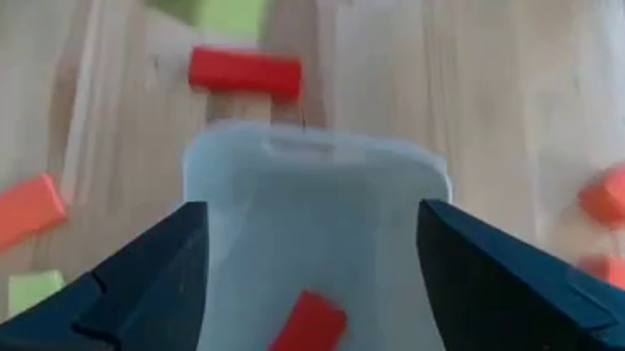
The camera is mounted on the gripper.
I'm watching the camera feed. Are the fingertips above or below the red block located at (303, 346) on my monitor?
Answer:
above
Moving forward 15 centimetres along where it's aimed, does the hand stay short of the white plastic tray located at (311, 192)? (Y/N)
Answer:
Y
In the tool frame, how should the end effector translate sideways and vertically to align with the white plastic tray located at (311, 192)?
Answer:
right by 1.8 centimetres / down by 10.6 centimetres
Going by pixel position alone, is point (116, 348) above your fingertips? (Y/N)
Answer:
N
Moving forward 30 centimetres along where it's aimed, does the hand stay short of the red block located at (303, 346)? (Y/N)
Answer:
N
